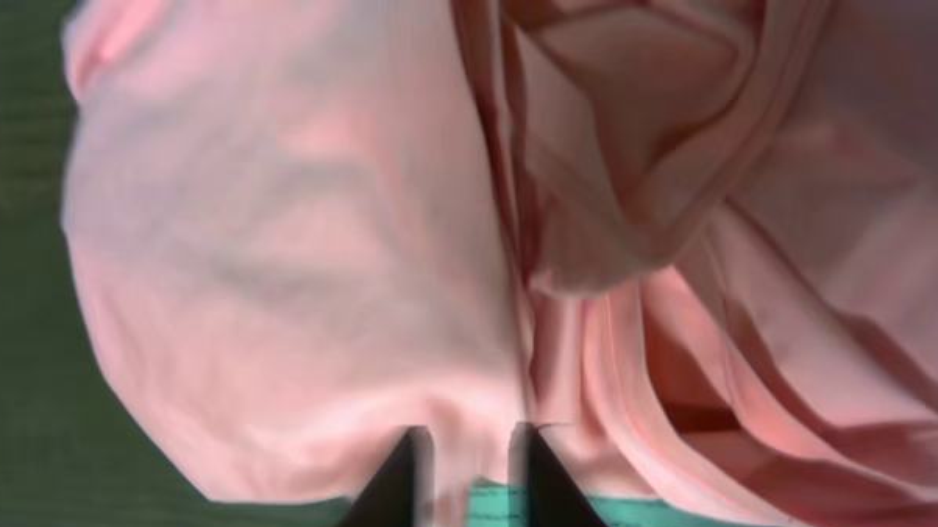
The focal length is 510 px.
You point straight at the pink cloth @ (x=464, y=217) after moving 0.3 cm to the left and 1.5 cm up.
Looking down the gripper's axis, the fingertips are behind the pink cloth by 10.3 cm.
